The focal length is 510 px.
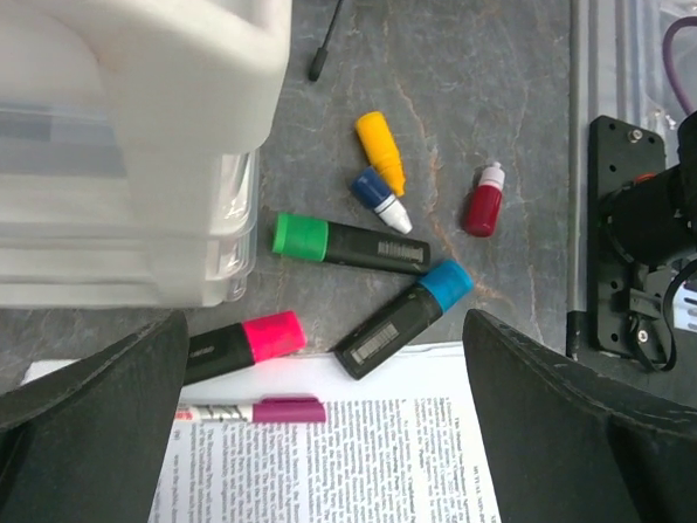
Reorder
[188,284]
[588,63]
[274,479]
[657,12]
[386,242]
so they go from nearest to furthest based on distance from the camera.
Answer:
[188,284] < [274,479] < [386,242] < [588,63] < [657,12]

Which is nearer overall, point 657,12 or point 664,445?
point 664,445

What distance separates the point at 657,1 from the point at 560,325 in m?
0.37

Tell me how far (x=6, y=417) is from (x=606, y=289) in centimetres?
38.7

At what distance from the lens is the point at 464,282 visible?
34.2cm

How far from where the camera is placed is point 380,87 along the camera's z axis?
383mm

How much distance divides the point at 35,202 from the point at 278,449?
0.19 metres

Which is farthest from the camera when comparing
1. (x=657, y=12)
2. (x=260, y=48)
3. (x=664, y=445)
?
(x=657, y=12)

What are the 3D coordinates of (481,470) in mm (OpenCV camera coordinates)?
(82, 130, 314)

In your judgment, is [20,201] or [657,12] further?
[657,12]

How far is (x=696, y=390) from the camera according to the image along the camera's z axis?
1.256 feet

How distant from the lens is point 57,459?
7.6 centimetres

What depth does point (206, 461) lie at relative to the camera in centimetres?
27.2

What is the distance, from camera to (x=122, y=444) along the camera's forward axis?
10.0 centimetres

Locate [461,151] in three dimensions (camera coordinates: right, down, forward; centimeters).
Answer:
(8.6, -8.4, 38.9)

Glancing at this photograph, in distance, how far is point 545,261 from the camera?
38.3 centimetres

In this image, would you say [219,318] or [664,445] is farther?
[219,318]

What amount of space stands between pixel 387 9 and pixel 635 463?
1.344ft

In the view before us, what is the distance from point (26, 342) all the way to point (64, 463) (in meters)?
0.23

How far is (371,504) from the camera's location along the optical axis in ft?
0.95

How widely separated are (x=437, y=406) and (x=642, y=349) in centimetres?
16.4

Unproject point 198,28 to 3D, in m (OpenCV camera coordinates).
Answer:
(-0.026, -0.041, 0.087)

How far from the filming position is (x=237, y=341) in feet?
0.93
